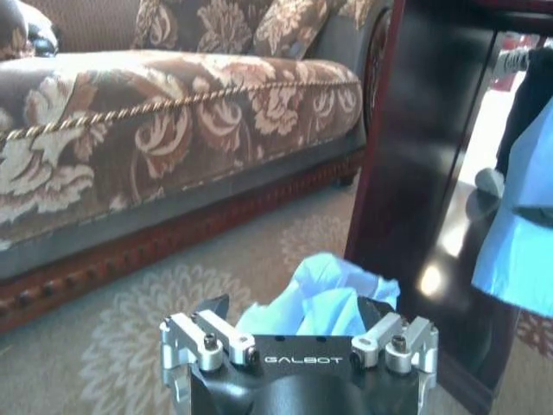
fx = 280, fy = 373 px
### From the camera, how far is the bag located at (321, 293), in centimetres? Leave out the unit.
40.8

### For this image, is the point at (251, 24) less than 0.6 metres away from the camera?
nope

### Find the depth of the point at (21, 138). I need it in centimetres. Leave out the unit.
46.8

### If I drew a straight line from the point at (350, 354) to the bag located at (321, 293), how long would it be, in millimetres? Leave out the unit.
286

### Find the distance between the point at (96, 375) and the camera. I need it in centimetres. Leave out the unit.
62.8

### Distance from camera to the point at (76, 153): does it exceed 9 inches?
yep

